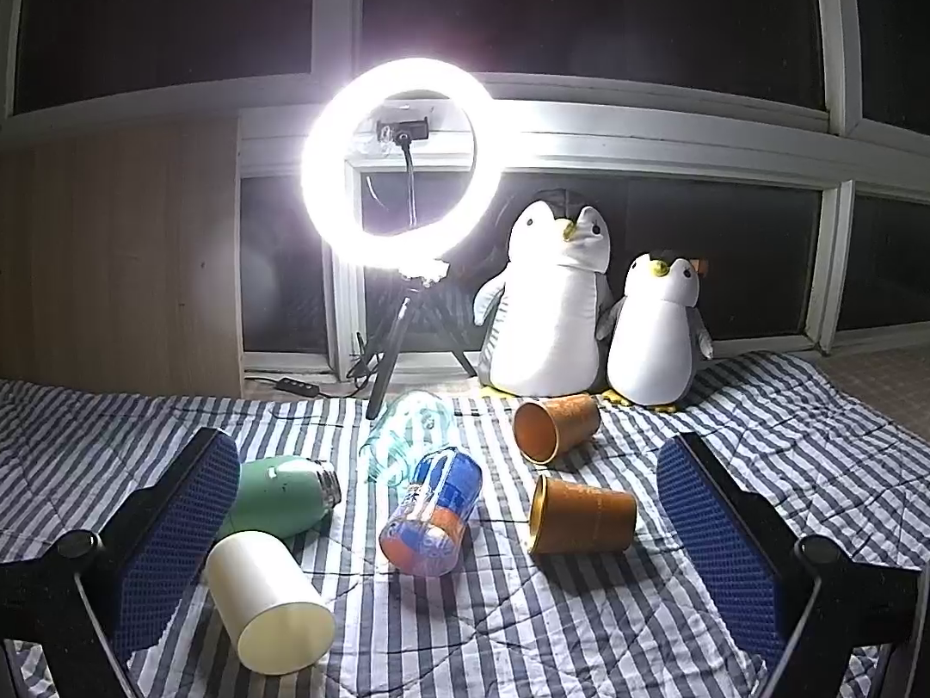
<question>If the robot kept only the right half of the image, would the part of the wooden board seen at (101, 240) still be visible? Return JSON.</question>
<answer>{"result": "no"}</answer>
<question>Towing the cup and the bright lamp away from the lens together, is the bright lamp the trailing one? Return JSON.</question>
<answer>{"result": "no"}</answer>
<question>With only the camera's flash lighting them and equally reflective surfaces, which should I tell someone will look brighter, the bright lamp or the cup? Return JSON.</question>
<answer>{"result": "the cup"}</answer>
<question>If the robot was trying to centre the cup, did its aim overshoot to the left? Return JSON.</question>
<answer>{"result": "no"}</answer>
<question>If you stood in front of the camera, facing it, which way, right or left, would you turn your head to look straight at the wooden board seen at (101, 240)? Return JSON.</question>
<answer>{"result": "right"}</answer>
